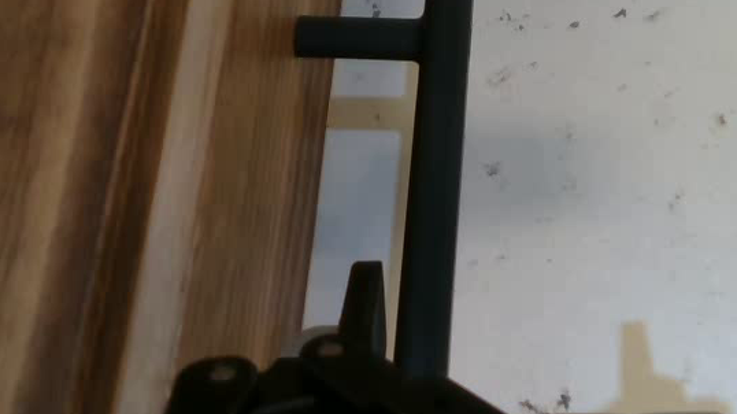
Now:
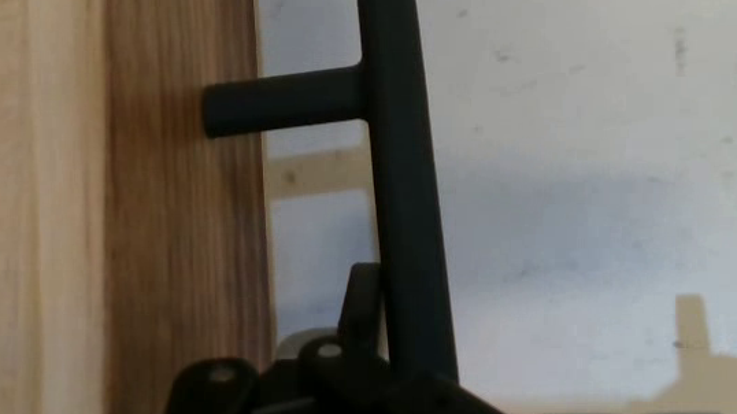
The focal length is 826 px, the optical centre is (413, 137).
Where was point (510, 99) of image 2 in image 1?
out of view
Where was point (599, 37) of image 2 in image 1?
out of view
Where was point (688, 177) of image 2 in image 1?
out of view
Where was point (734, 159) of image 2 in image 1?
out of view
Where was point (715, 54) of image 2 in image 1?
out of view
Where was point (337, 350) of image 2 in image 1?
on the gripper
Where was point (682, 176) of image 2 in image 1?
out of view
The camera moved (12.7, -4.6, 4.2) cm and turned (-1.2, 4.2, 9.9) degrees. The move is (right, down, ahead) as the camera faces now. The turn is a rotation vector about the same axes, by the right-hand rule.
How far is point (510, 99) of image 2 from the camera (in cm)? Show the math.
Same point in image 1: out of view, so can't triangulate
Depth by eye ≈ 27.1 cm
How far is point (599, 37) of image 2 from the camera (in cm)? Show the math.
Same point in image 1: out of view, so can't triangulate
Depth by eye ≈ 27.3 cm
